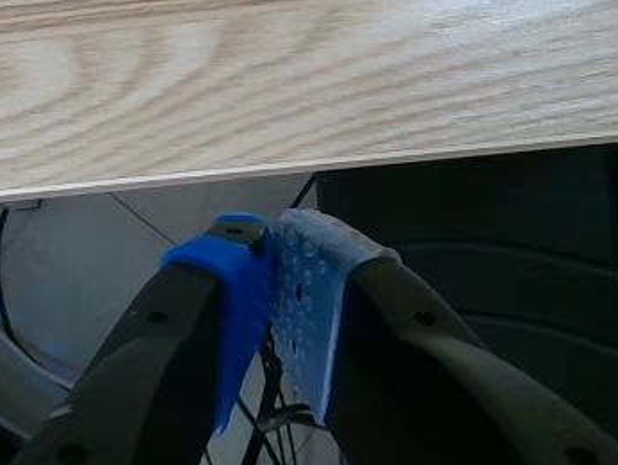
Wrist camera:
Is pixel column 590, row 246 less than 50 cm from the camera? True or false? true
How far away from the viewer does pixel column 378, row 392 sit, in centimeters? 9.3 cm
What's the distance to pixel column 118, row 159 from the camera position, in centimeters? 15.4 cm
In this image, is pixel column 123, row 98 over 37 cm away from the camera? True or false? false
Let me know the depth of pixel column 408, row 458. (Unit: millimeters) 88 mm
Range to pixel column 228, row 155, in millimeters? 155 mm
